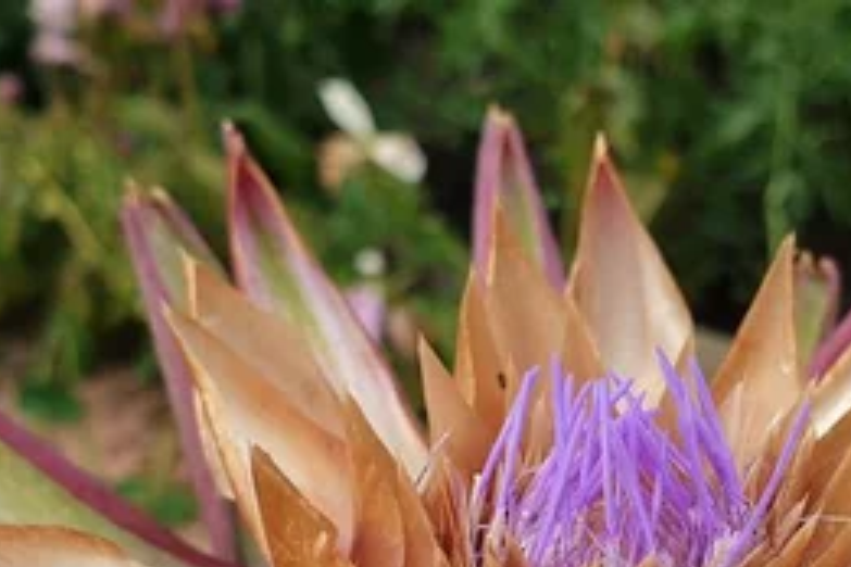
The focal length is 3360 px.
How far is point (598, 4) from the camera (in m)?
0.902
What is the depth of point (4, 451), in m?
0.458
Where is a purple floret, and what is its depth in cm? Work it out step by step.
Position in the image: (621, 480)
Endpoints: (477, 483), (777, 480)
Size in the image = √((777 - 477)² + (483 - 480)²) = 300 px
Actual size ≈ 3.7 cm
Depth = focal length × actual size / size in the image = 3360 × 3.7 / 300 = 41.4 cm
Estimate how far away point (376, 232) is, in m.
0.896
